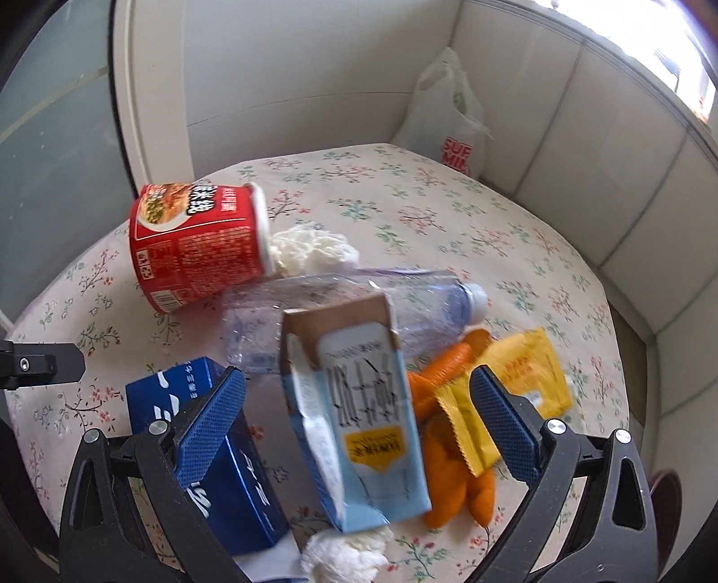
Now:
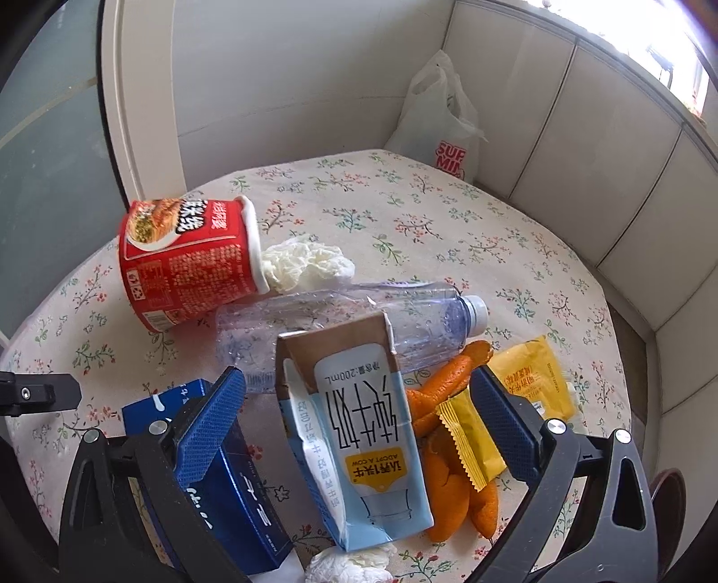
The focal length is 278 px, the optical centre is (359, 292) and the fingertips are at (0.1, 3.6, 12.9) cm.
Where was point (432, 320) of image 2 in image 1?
[433, 306]
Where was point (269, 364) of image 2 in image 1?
[273, 345]
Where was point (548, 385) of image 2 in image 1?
[546, 375]
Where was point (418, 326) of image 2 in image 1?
[419, 312]
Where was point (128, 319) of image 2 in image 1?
[134, 301]
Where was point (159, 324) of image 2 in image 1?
[167, 305]
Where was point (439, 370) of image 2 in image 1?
[439, 356]
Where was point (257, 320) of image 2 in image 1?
[262, 300]
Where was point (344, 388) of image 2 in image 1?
[345, 365]
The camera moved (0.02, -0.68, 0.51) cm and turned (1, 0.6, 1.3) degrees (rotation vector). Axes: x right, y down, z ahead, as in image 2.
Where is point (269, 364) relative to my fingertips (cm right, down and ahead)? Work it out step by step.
Match in image 1: (273, 345)
Lens distortion: too large to triangulate
Depth by eye ≈ 14.8 cm
Right of the camera ≈ -5.1 cm
Down from the camera ≈ 4.1 cm
Offset = (right, down, depth) − fingertips = (-5.1, 4.1, 14.8) − (0.1, 3.6, 12.9) = (-5.2, 0.5, 1.9) cm
If I closed now, would that point be between the fingertips? no
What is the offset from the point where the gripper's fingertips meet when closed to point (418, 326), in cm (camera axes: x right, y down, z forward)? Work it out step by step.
Match in image 1: (419, 312)
Lens distortion: too large to triangulate
Depth by eye ≈ 16.4 cm
Right of the camera = (x − centre x) × depth / focal length = (418 − 359) × 16.4 / 278 = 3.5 cm
Down from the camera = (y − centre y) × depth / focal length = (326 − 292) × 16.4 / 278 = 2.0 cm
Offset = (right, down, depth) − fingertips = (3.5, 2.0, 16.4) − (0.1, 3.6, 12.9) = (3.4, -1.6, 3.5) cm
If I closed now, would that point be between the fingertips? no
